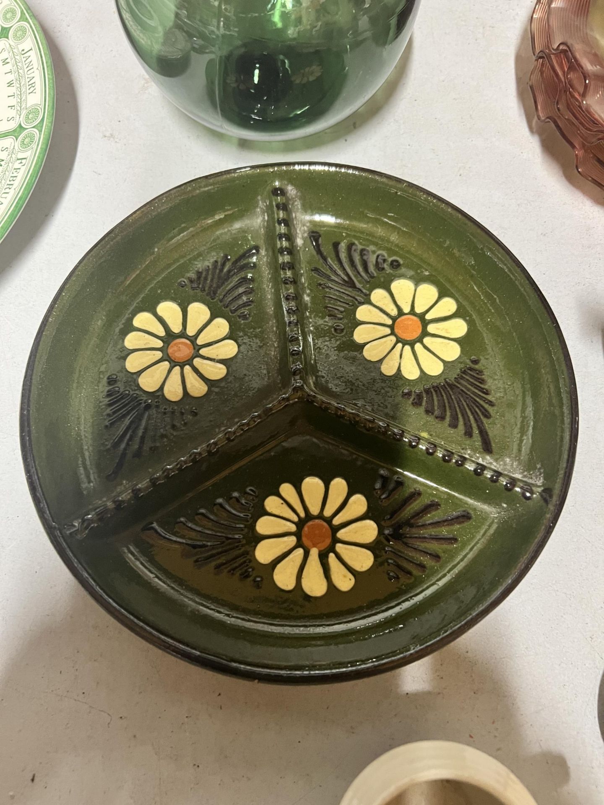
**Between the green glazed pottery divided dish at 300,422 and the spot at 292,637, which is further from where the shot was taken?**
The green glazed pottery divided dish at 300,422.

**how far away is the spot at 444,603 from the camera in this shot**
34.3 cm.

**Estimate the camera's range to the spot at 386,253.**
39.4 cm.

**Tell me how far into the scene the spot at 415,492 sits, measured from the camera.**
37.3 cm.

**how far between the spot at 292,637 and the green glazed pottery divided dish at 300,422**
10.1 cm.

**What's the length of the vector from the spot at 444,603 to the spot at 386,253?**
16.4 cm.

